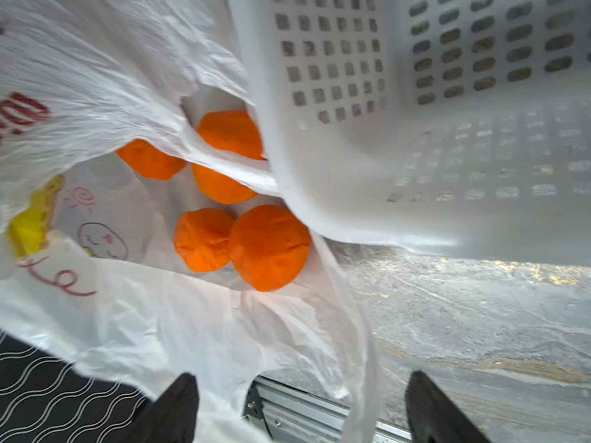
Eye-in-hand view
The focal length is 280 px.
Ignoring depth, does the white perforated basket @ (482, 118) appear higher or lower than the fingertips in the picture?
higher
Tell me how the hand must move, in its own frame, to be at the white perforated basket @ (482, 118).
right 10.5 cm, up 6.7 cm, forward 11.9 cm
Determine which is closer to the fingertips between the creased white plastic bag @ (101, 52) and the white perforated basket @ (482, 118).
the white perforated basket
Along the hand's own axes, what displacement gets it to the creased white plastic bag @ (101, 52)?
left 12.8 cm, up 10.0 cm, forward 14.0 cm
